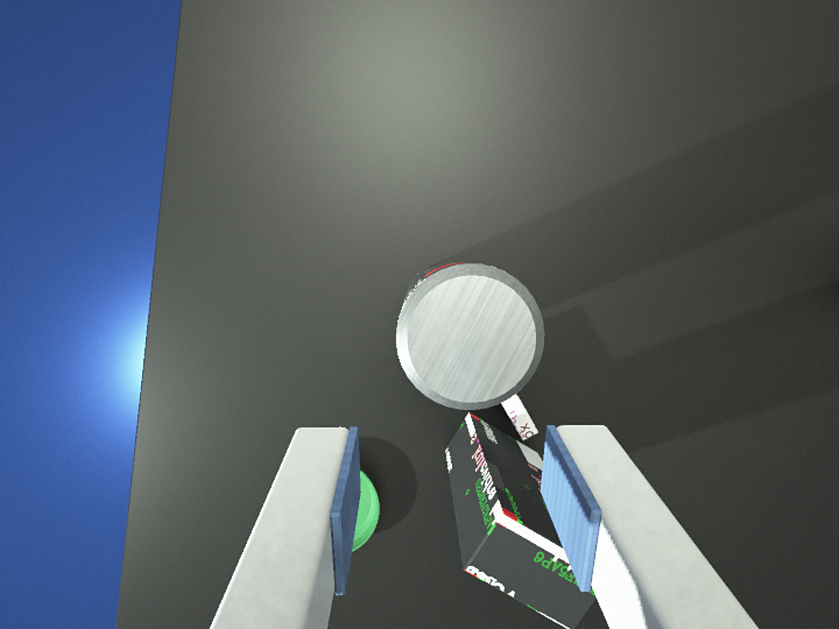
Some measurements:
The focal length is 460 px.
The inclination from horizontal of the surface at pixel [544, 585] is 0°.
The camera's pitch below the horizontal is 83°.
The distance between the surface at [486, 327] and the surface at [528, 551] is 3.8 in.
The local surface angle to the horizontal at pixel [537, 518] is 90°.
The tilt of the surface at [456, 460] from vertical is 0°.
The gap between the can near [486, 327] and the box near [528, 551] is 1.8 in.
